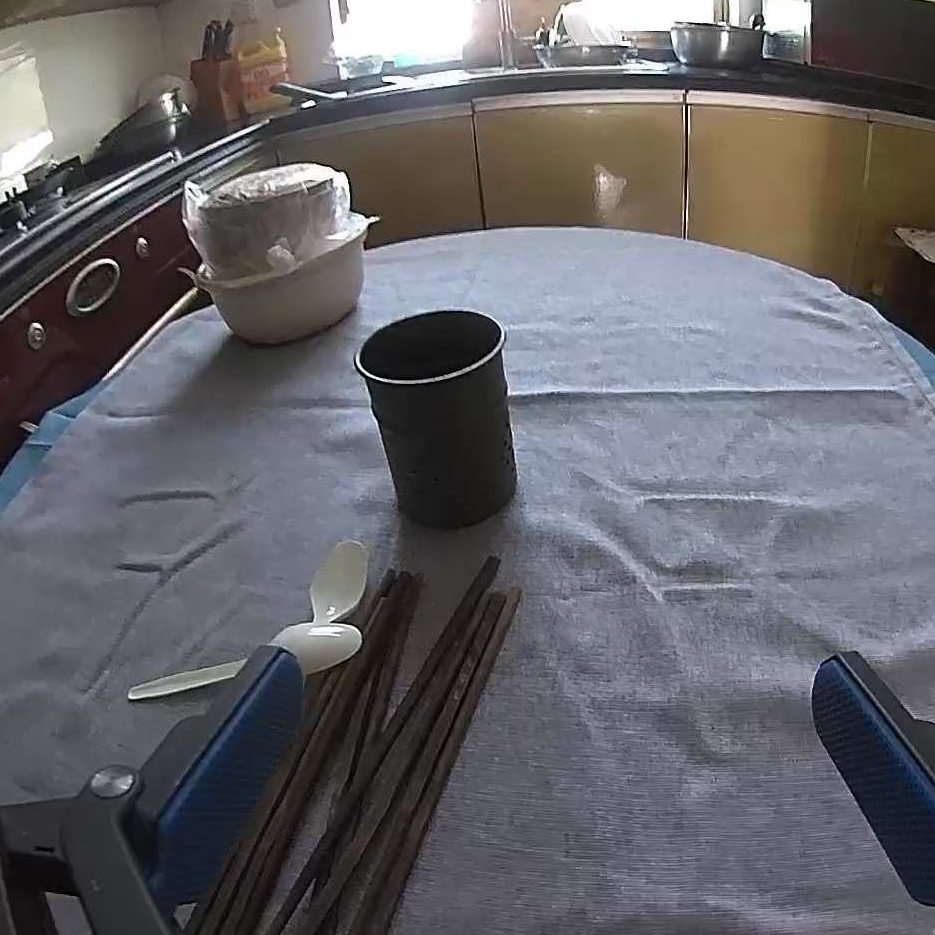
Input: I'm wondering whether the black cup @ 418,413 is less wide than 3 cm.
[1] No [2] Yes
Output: 1
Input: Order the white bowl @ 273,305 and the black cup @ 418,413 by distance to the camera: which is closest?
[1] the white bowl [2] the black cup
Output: 2
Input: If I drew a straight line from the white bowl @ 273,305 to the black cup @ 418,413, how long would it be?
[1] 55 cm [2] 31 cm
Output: 2
